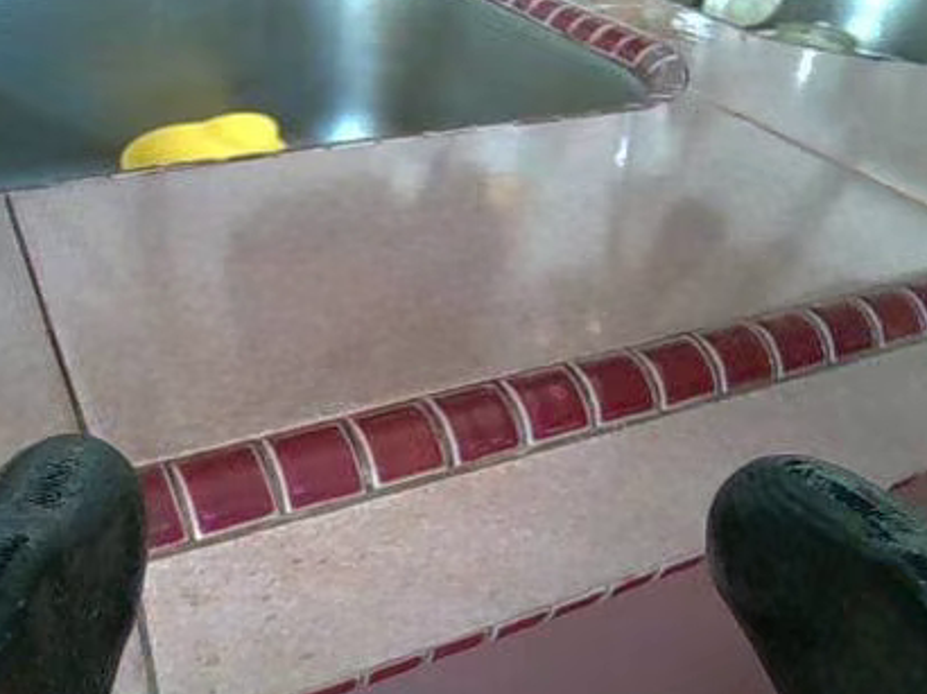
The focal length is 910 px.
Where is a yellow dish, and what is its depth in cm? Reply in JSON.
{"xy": [234, 134], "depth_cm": 60.0}
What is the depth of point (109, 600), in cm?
9.0
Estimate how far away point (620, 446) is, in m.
0.22
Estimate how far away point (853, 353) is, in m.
0.24
